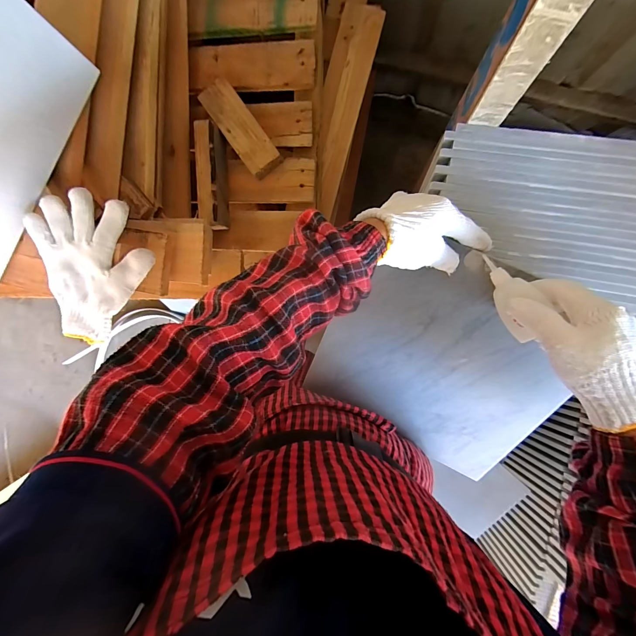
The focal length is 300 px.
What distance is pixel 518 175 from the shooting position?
15.18 inches

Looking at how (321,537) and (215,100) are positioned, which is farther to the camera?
(215,100)

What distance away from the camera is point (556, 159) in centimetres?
37.1

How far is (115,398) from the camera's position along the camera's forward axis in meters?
0.161

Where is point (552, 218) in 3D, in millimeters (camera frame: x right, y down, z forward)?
(294, -125, 379)

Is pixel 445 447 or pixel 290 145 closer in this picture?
pixel 445 447

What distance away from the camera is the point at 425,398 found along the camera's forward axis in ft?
1.429

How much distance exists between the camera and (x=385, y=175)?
124.4 cm

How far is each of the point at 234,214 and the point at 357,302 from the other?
435 millimetres

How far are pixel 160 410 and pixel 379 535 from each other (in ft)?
0.419

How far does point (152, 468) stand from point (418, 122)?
53.48 inches

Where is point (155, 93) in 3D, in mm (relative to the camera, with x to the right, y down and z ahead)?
(-250, -345, 465)

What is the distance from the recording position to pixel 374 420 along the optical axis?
1.255ft

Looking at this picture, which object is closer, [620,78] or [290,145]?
[290,145]

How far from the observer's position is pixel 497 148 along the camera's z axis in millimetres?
380

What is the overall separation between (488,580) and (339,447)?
0.132 m

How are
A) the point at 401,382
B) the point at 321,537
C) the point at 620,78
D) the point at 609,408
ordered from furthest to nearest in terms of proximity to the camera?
the point at 620,78
the point at 401,382
the point at 609,408
the point at 321,537

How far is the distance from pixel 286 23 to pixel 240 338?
64.8 centimetres

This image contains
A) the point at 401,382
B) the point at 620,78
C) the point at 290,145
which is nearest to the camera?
the point at 401,382

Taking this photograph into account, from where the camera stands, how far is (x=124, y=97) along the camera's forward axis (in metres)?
0.424

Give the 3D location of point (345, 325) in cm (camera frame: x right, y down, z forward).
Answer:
(3.8, 1.0, 41.5)

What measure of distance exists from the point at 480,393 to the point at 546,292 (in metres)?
0.166

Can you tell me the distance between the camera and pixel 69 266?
0.374 metres
